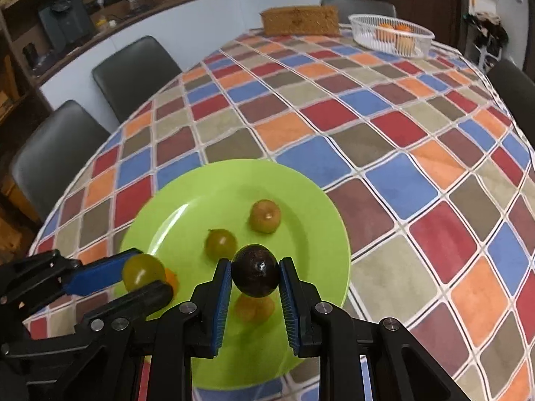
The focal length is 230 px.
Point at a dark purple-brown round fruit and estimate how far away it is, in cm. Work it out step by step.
Position in the image: (255, 270)
Endpoints: (236, 252), (274, 290)
Size in the image = √((274 - 236)² + (290 - 252)²) = 54 px
Actual size ≈ 2.7 cm
Distance from the camera = focal length · actual size / size in the image = 230 · 2.7 / 54 = 11.5 cm
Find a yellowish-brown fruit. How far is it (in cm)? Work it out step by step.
Position in the image: (265, 215)
Endpoints: (262, 233), (268, 200)
Size in the image = √((268 - 262)² + (233 - 200)²) = 34 px
Actual size ≈ 3.0 cm
Distance from the camera = focal length · actual size / size in the image = 230 · 3.0 / 34 = 20.3 cm
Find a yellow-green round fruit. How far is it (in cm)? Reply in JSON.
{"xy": [141, 272], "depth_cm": 11.7}
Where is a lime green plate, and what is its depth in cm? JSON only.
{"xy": [185, 206], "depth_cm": 23.8}
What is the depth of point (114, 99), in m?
0.74
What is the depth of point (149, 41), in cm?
78.5
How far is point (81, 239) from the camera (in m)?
0.26
